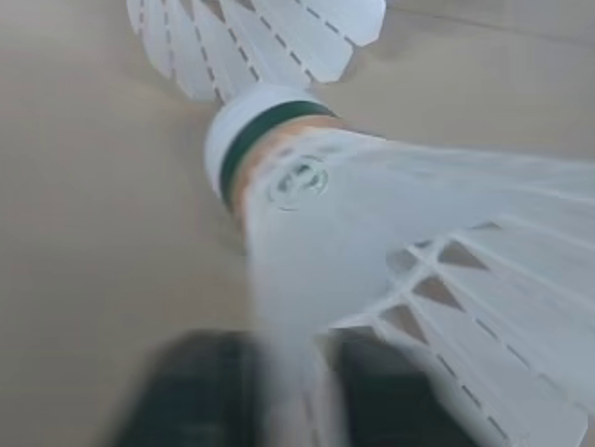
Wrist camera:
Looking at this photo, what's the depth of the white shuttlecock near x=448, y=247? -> approximately 119 mm
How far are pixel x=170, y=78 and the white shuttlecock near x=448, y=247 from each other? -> approximately 93 mm
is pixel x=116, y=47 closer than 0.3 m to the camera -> yes
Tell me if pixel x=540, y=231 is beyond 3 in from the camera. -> yes
